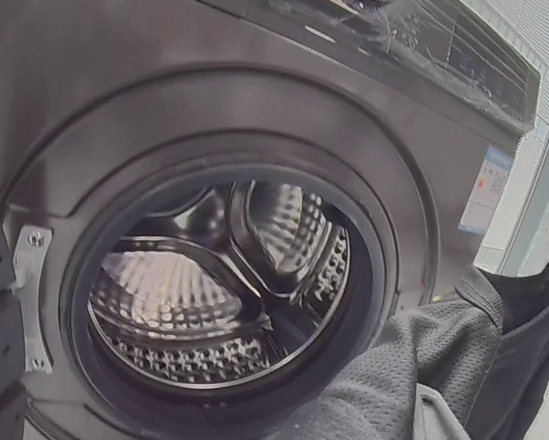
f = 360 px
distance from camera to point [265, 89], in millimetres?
I'd estimate 274 mm.
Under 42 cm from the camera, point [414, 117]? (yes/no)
yes
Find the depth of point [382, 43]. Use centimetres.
Depth: 27.2 cm.
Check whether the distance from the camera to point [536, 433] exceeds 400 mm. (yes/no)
yes
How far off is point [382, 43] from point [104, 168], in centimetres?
That's roughly 23.7 cm.
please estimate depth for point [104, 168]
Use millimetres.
It's roughly 262 mm from the lens.
